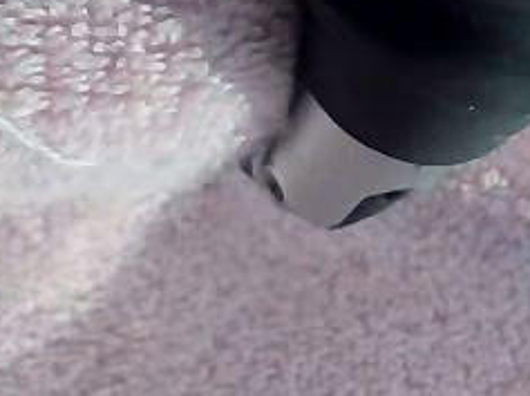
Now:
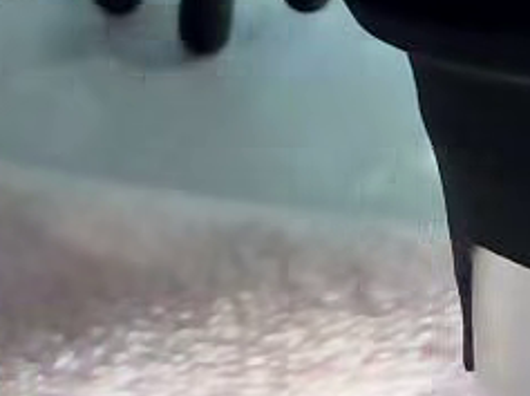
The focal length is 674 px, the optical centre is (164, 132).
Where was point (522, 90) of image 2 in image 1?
on the gripper
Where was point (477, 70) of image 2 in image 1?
on the gripper
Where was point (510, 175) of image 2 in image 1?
on the gripper
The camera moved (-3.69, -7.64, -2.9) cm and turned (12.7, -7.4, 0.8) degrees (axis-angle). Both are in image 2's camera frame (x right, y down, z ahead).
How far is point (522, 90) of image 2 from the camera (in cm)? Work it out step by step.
Match in image 1: it moves with the camera, so can't triangulate
Depth by eye ≈ 6.1 cm
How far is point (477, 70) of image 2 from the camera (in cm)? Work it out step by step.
Match in image 1: it moves with the camera, so can't triangulate
Depth by eye ≈ 6.2 cm
